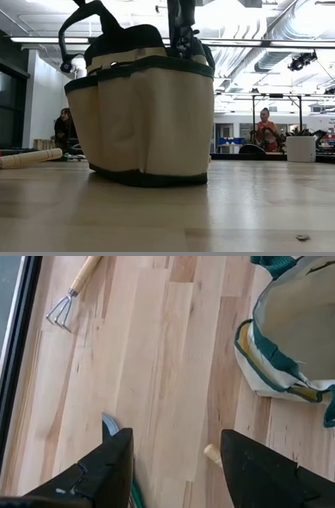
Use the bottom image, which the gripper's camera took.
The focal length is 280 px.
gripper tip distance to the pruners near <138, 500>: 32 cm.
